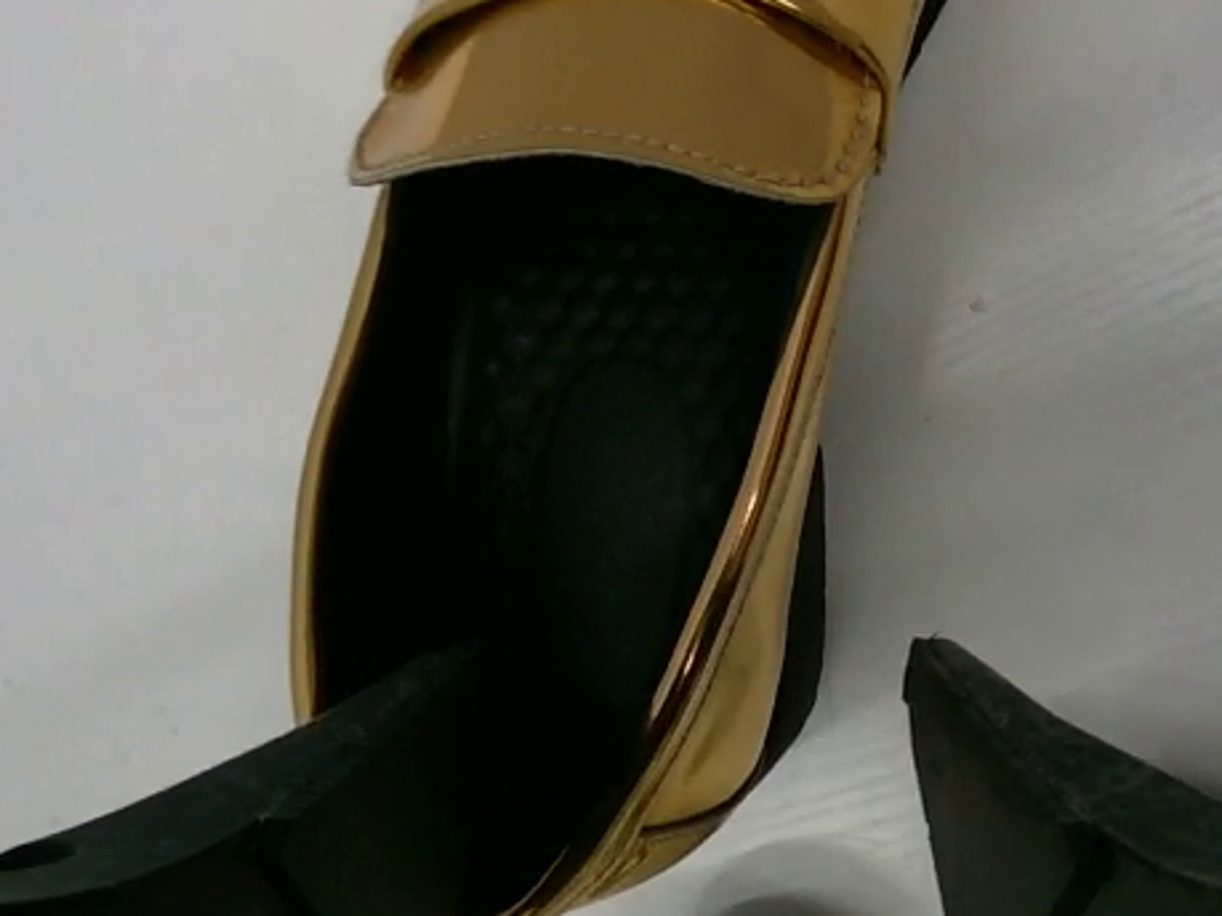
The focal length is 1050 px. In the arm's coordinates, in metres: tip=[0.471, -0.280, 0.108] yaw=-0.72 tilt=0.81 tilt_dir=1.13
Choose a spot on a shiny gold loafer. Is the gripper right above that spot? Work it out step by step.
Shiny gold loafer: at (621, 139)
Going straight down, the gripper lands at: (699, 652)
Gap right in the picture ≈ -0.005 m
Gap up in the picture ≈ 0.068 m
Picture right, in the arm's axes = (cos(yaw), sin(yaw)) = (cos(-0.72), sin(-0.72)) = (0.752, -0.659)
Picture up, in the arm's axes = (-sin(yaw), cos(yaw)) = (0.659, 0.752)
Move = gap right × picture right + gap up × picture up = -0.005 × (0.752, -0.659) + 0.068 × (0.659, 0.752) = (0.041, 0.054) m
Target = tip + move = (0.471, -0.280) + (0.041, 0.054) = (0.512, -0.226) m
Distance to move = √(0.041² + 0.054²) = 0.068 m
Lined up (within 0.02 m)? 0.068 ≥ 0.02, so no
